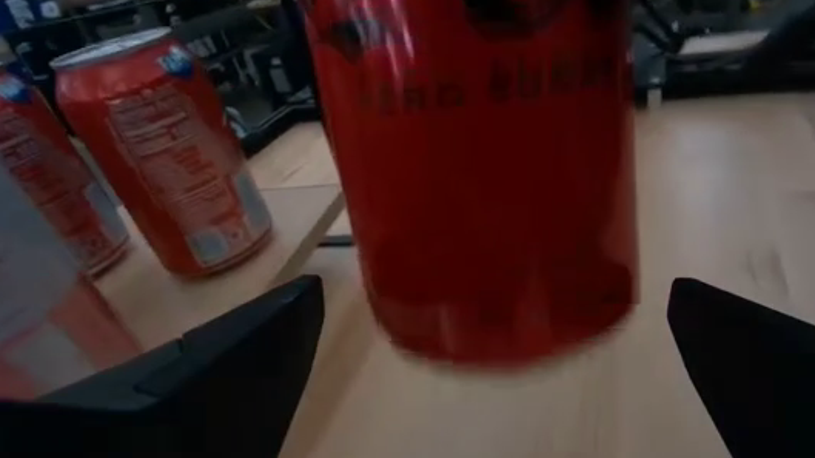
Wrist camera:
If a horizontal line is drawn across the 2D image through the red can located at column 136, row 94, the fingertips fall below it.
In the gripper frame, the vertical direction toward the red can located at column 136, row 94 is up.
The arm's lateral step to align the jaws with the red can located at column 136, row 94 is 15.3 centimeters left.
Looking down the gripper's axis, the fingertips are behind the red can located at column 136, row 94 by 12.8 centimeters.
